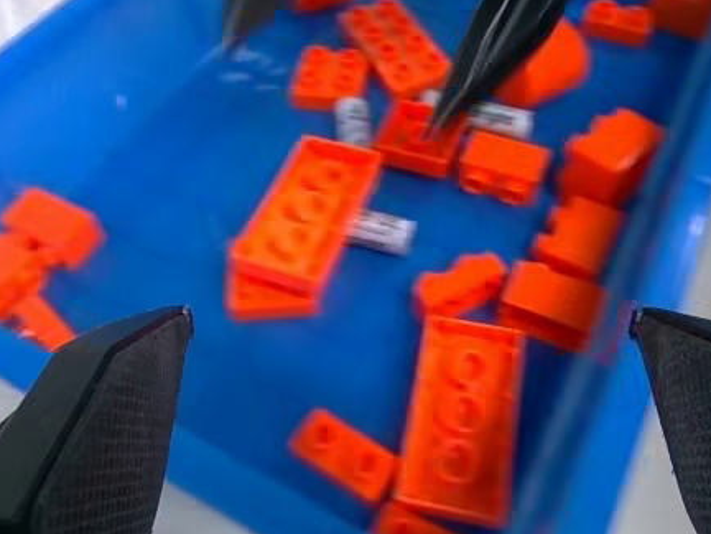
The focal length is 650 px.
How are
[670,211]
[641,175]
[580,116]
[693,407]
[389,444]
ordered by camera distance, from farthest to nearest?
1. [580,116]
2. [641,175]
3. [389,444]
4. [670,211]
5. [693,407]

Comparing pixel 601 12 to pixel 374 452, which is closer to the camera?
pixel 374 452

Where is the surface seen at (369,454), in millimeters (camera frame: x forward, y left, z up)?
(186, -4, -54)

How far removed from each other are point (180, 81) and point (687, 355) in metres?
0.261

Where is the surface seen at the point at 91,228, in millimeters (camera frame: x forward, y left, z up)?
(239, 98, 14)

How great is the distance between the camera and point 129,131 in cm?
27.8

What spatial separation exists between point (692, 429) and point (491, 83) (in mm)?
107

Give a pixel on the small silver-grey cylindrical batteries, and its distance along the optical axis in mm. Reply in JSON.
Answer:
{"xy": [381, 229], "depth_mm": 237}

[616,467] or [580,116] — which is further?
[580,116]

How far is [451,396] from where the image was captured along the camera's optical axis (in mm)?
190

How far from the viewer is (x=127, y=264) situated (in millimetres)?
240

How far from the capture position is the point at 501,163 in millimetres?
247

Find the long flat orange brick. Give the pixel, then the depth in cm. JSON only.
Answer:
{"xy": [303, 211], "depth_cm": 22.9}

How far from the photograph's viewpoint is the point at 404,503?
176 millimetres

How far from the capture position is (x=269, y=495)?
0.138m

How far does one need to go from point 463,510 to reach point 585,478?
0.158 ft

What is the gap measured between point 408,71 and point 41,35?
5.62 inches

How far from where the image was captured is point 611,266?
218 millimetres

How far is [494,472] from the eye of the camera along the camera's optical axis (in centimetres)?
17.9
